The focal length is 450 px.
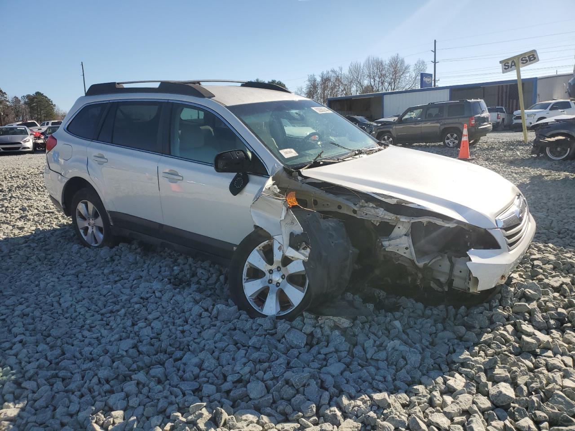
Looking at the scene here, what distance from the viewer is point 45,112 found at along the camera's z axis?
207ft

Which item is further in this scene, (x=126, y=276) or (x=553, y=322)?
(x=126, y=276)

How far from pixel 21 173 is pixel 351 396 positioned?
12.9 m

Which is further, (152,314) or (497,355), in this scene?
(152,314)

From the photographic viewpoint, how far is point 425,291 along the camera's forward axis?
385cm

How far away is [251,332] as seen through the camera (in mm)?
3367

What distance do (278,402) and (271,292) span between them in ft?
3.23

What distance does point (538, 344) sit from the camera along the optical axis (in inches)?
126

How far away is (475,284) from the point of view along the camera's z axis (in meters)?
3.22

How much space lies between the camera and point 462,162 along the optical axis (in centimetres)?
455

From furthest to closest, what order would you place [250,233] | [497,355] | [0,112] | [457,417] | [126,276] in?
[0,112] > [126,276] > [250,233] > [497,355] > [457,417]

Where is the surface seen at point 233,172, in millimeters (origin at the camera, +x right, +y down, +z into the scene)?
(-476, -377, 3973)

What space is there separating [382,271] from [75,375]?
240 cm

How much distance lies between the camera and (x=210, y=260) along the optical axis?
431 cm

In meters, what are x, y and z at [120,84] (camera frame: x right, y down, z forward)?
(-1.96, -1.54, 5.31)

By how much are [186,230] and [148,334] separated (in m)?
1.19

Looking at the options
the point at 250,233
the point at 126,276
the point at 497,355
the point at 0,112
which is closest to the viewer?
the point at 497,355

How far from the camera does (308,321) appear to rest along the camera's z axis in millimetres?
3379

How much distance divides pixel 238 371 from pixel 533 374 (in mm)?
1883

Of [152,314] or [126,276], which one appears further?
[126,276]

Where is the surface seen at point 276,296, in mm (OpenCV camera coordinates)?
(-86, 627, 3510)

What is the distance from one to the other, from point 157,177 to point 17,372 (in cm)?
211

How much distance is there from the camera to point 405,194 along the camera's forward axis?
3.34m
